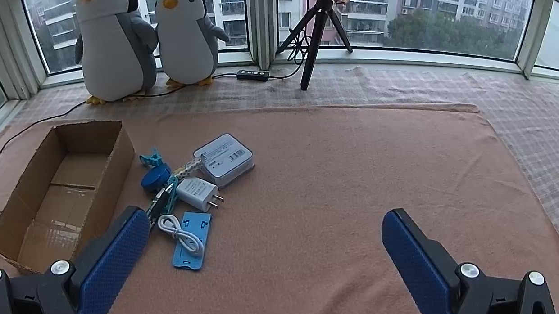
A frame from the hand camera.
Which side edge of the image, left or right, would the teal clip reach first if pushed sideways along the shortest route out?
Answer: left
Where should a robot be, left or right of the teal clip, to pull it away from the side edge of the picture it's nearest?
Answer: right
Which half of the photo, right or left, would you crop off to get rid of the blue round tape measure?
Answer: left
